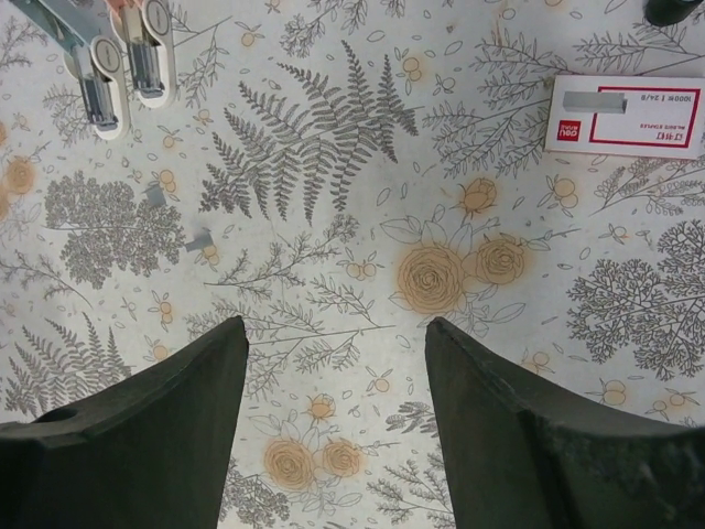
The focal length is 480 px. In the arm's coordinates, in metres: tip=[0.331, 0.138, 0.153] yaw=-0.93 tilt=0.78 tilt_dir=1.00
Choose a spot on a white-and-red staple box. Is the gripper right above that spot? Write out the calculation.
White-and-red staple box: at (627, 116)
Where the gripper would land: (418, 263)
Gap right in the picture ≈ 0.102 m
Gap up in the picture ≈ 0.078 m
Picture right, in the arm's axes = (cos(yaw), sin(yaw)) = (cos(-0.93), sin(-0.93)) = (0.598, -0.802)
Picture up, in the arm's axes = (-sin(yaw), cos(yaw)) = (0.802, 0.598)
Move = gap right × picture right + gap up × picture up = 0.102 × (0.598, -0.802) + 0.078 × (0.802, 0.598) = (0.124, -0.035) m
Goal = tip + move = (0.331, 0.138) + (0.124, -0.035) = (0.455, 0.103) m
Length of the move = √(0.124² + (-0.035)²) = 0.129 m
Lined up (within 0.02 m)? 0.129 ≥ 0.02, so no
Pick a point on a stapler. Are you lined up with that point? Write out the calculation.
Stapler: at (105, 60)
Where the gripper would land: (418, 263)
Gap right in the picture ≈ -0.209 m
Gap up in the picture ≈ 0.132 m
Picture right, in the arm's axes = (cos(yaw), sin(yaw)) = (cos(-0.93), sin(-0.93)) = (0.598, -0.802)
Picture up, in the arm's axes = (-sin(yaw), cos(yaw)) = (0.802, 0.598)
Move = gap right × picture right + gap up × picture up = -0.209 × (0.598, -0.802) + 0.132 × (0.802, 0.598) = (-0.019, 0.247) m
Goal = tip + move = (0.331, 0.138) + (-0.019, 0.247) = (0.312, 0.385) m
Length of the move = √((-0.019)² + 0.247²) = 0.248 m
Lined up (within 0.02 m)? 0.248 ≥ 0.02, so no
